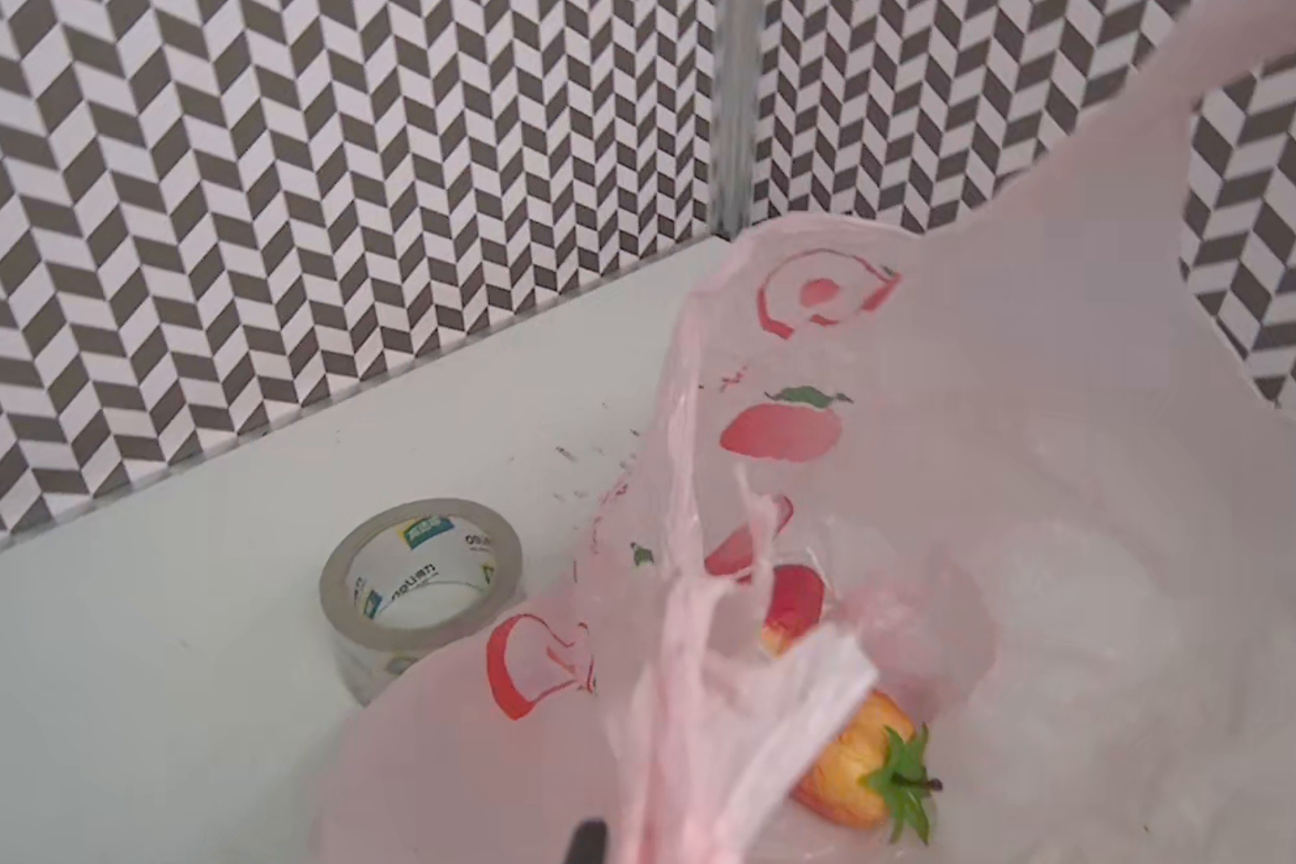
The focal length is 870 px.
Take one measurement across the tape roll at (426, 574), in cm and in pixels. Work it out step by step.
Actual size ≈ 10.3 cm
Edges: (332, 633), (506, 522)
Size in pixels = √((506 − 332)² + (633 − 522)²) = 206 px
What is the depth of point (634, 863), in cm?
8.2
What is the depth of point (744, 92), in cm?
83.1
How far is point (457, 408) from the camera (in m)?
0.63
